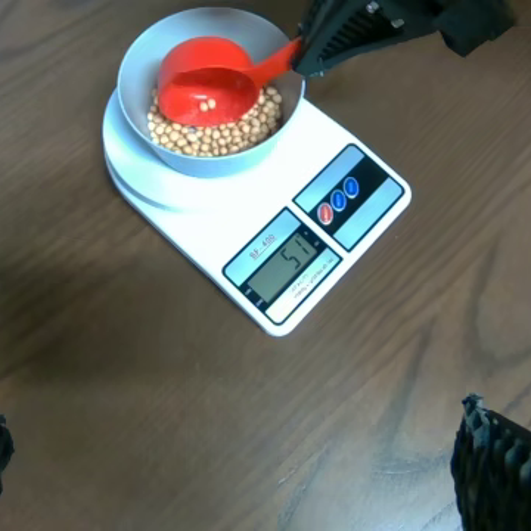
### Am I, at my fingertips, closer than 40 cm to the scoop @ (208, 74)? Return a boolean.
True

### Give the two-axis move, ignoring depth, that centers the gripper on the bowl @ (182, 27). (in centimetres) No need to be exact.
3 left / 8 up

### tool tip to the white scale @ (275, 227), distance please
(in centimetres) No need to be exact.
25

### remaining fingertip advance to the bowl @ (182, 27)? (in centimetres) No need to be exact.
30

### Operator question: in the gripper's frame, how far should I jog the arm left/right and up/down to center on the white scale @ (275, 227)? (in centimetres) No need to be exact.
3 right / 5 down

